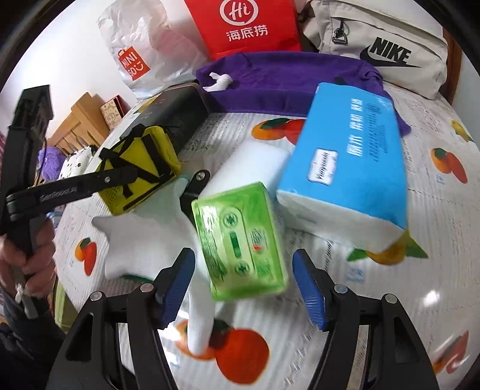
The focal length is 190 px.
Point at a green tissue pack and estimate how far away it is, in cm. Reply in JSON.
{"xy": [243, 237], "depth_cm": 10.7}
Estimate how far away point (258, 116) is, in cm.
23.9
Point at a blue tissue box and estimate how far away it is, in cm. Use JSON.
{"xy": [351, 159], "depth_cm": 10.2}
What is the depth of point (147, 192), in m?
0.183
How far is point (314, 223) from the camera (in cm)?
12.5
